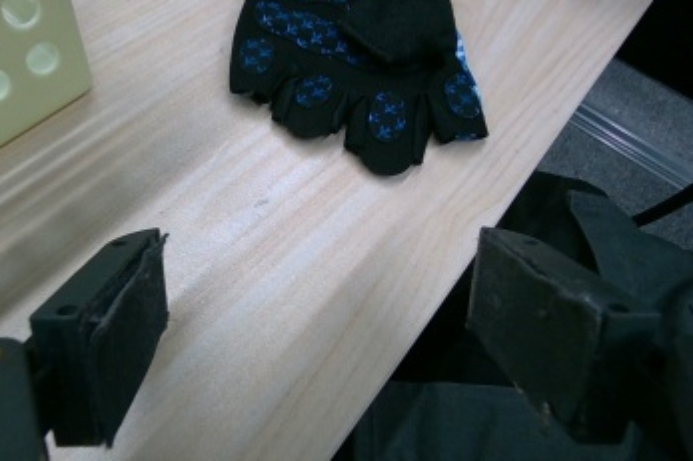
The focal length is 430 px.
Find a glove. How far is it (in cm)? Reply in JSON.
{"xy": [348, 52], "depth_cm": 15.8}
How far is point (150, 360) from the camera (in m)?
0.10
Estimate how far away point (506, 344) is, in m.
0.08
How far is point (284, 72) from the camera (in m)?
0.15
